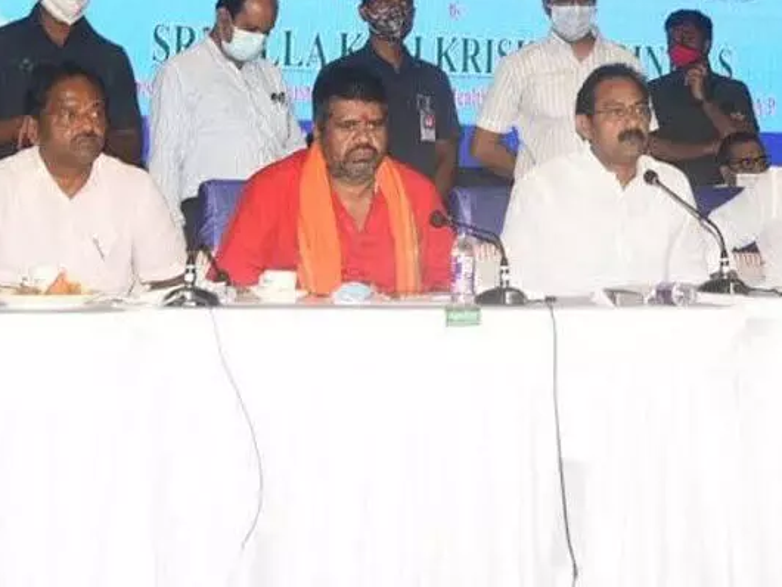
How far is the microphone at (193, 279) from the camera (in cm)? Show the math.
Opposite edges: (160, 298), (224, 298)
Real size across the view: about 10.9 cm
Size in the image = 224 - 160 = 64 px
Focal length: about 1620 px
Depth = focal length * real size / size in the image = 1620 * 10.9 / 64 = 275.9 cm
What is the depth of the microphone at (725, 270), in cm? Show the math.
Opposite edges: (655, 171), (721, 294)
Real size across the view: about 27.0 cm
Size in the image = sqrt((721 - 655)^2 + (294 - 171)^2) = 140 px
Depth = focal length * real size / size in the image = 1620 * 27.0 / 140 = 312.4 cm
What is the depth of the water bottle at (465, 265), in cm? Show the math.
Opposite edges: (465, 234), (463, 304)
Real size across the view: about 13.4 cm
Size in the image = sqrt((465 - 463)^2 + (304 - 234)^2) = 70 px
Depth = focal length * real size / size in the image = 1620 * 13.4 / 70 = 310.1 cm
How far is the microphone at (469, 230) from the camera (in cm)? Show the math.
Opposite edges: (448, 212), (499, 306)
Real size across the view: about 19.2 cm
Size in the image = sqrt((499 - 448)^2 + (306 - 212)^2) = 107 px
Depth = focal length * real size / size in the image = 1620 * 19.2 / 107 = 290.7 cm
